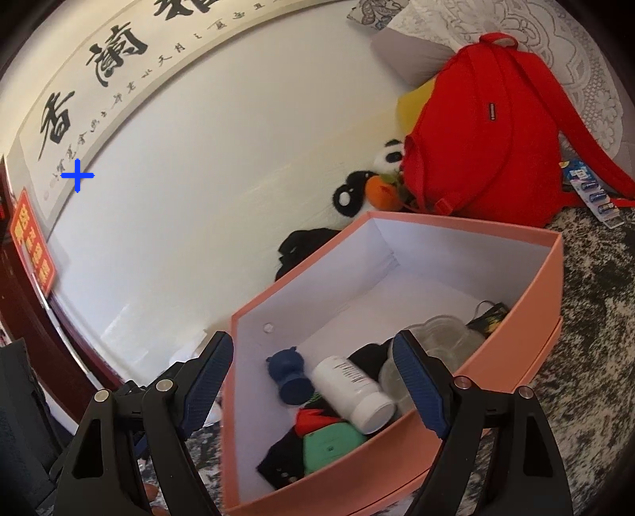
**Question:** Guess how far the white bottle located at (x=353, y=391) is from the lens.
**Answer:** 19.3 cm

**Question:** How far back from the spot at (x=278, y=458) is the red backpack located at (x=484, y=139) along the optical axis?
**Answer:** 11.5 cm

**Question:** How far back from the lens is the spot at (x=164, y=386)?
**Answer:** 6.5 cm

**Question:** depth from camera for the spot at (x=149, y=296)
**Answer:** 73.1 cm

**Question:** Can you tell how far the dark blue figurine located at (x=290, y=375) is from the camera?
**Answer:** 34.6 cm

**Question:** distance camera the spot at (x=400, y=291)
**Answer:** 39.9 cm

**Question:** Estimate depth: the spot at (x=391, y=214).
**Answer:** 36.6 cm

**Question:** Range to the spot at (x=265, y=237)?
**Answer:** 75.3 cm

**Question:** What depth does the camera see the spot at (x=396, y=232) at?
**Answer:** 38.1 cm

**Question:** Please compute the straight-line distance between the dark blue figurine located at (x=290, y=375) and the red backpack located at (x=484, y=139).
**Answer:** 51.3 cm

